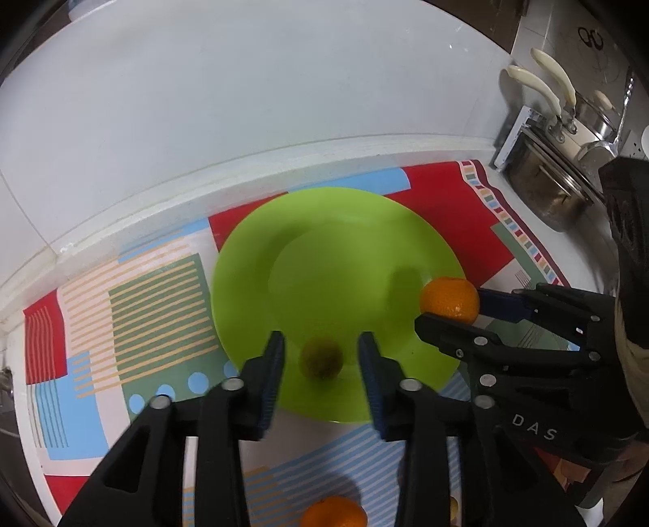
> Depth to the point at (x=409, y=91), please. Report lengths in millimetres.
214mm
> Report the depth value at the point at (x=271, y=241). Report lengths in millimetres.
212mm
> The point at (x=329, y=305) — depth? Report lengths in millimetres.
194mm
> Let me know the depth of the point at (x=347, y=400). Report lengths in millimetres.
147mm
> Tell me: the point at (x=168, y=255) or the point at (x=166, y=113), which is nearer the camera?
the point at (x=166, y=113)
